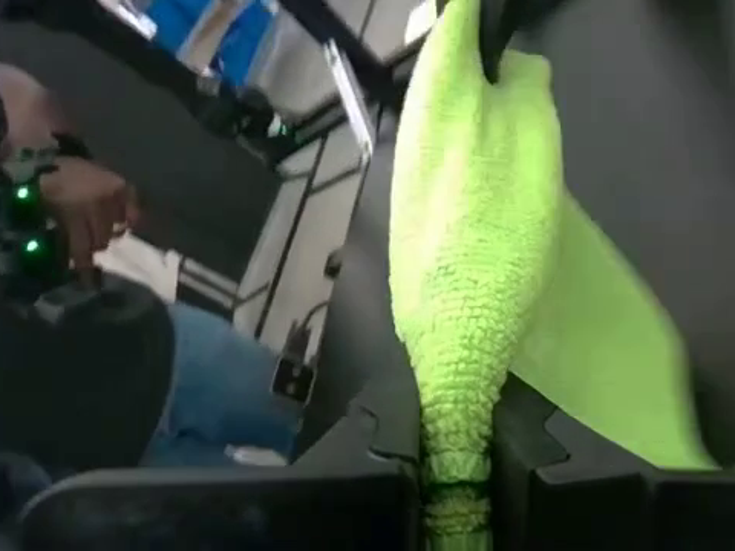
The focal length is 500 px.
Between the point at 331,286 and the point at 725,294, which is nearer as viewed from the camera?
the point at 725,294

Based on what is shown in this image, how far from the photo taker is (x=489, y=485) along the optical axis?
75 millimetres

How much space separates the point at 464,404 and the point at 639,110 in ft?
1.271

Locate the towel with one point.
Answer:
(472, 291)

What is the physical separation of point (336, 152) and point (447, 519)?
2924mm

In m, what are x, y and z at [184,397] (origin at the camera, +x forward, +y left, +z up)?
(0.907, 0.326, -0.218)

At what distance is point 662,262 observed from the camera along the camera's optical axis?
30.4 centimetres

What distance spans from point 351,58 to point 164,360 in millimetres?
577

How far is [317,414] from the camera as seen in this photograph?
1.576 feet

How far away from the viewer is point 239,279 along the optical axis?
9.723ft

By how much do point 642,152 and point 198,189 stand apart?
2686 millimetres

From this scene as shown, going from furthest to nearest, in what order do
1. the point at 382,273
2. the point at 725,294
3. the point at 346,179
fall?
1. the point at 346,179
2. the point at 382,273
3. the point at 725,294

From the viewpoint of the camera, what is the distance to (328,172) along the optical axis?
2.833 metres

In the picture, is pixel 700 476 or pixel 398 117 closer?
pixel 700 476

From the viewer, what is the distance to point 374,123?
686mm

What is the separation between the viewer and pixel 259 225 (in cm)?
299.2

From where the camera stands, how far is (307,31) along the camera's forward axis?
0.648m

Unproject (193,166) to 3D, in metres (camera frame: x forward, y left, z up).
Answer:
(2.739, 0.933, 0.590)
